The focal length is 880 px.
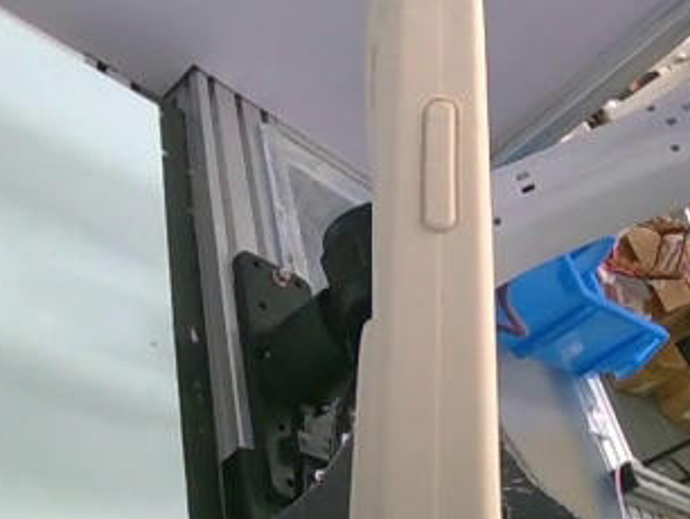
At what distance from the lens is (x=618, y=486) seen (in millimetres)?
895

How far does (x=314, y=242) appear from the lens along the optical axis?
0.74 metres

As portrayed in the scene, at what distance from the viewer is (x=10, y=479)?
0.41 m

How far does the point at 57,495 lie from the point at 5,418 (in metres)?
0.04

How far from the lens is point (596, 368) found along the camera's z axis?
1.01 metres

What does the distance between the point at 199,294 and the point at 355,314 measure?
5.26 inches

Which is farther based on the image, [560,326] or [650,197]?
[560,326]

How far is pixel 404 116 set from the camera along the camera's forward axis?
0.10 m

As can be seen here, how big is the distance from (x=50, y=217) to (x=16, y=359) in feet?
0.38

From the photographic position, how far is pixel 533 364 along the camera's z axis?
0.94 metres

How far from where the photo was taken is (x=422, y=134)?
94 mm

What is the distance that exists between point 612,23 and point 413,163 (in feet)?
2.68

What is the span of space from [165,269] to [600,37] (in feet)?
1.63

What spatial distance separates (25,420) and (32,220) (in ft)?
0.46

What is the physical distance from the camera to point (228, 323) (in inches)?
23.08

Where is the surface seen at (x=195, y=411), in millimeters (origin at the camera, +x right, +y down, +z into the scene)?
(-88, 90, 528)

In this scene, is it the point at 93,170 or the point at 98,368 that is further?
the point at 93,170

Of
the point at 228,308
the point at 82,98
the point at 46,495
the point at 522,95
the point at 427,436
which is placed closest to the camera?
the point at 427,436

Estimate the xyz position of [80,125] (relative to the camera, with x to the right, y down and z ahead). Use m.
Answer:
(-0.178, -0.090, 0.627)

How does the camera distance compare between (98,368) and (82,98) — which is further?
(82,98)

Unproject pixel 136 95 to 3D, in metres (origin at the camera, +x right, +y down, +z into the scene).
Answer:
(-0.158, -0.125, 0.706)

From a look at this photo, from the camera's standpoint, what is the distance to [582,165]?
0.49 meters

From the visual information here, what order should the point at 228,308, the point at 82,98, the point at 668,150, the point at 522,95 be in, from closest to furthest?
the point at 668,150 → the point at 228,308 → the point at 82,98 → the point at 522,95
